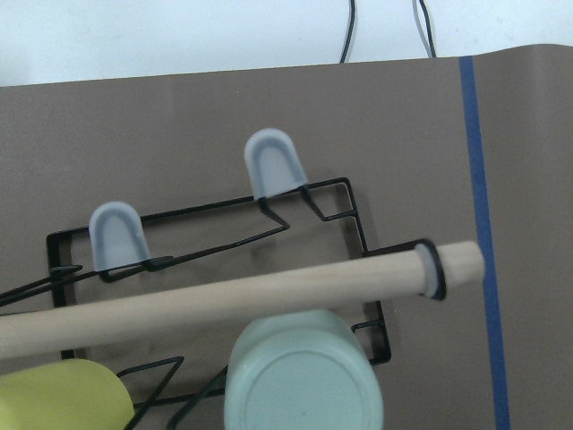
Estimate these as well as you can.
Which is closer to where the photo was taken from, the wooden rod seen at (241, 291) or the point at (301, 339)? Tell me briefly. That's the wooden rod seen at (241, 291).
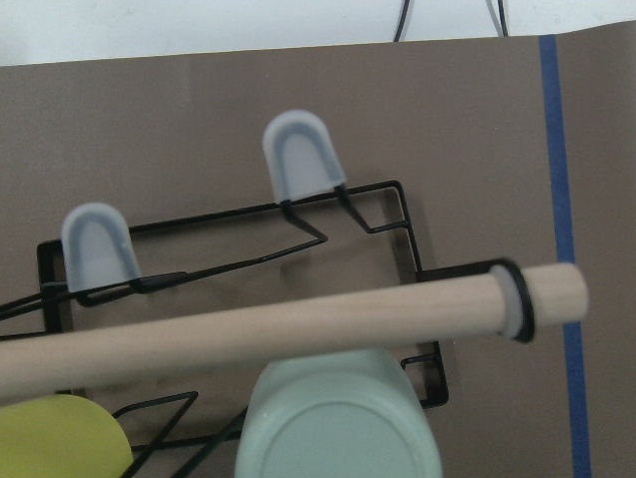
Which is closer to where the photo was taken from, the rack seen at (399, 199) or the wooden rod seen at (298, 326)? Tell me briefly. That's the wooden rod.
